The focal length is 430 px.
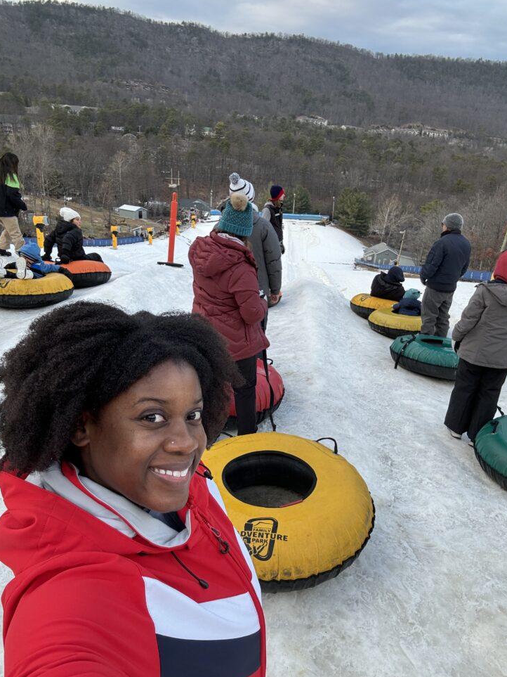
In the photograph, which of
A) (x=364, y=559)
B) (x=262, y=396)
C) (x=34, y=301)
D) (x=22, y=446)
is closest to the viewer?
(x=22, y=446)

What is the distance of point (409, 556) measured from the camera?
2906 mm

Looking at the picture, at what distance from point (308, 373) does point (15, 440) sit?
472 centimetres

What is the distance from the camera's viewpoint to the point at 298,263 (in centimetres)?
2277

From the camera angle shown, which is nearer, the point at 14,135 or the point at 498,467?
the point at 498,467

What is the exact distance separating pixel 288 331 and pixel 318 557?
16.6ft

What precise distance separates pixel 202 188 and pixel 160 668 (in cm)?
8401

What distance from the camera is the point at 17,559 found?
2.76ft

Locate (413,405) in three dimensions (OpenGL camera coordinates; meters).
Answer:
(1.91, -0.80, -5.11)

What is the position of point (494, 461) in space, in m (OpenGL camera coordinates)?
(2.00, -1.02, -3.55)

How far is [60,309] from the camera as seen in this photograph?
120 centimetres

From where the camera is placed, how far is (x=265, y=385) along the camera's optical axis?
170 inches

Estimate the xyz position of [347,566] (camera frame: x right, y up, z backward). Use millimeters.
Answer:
(559, -1352, -2524)

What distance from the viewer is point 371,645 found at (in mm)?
2287

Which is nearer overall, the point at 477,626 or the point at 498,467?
the point at 477,626

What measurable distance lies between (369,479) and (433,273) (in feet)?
11.3

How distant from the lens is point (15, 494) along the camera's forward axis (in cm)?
91

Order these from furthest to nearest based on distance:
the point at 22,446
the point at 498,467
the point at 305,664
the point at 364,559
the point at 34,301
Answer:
the point at 34,301
the point at 498,467
the point at 364,559
the point at 305,664
the point at 22,446

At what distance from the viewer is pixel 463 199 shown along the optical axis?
239ft

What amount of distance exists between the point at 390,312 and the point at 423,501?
470cm

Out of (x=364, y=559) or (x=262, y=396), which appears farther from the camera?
(x=262, y=396)

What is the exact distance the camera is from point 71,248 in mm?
8067

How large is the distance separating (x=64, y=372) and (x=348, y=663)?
2172 millimetres
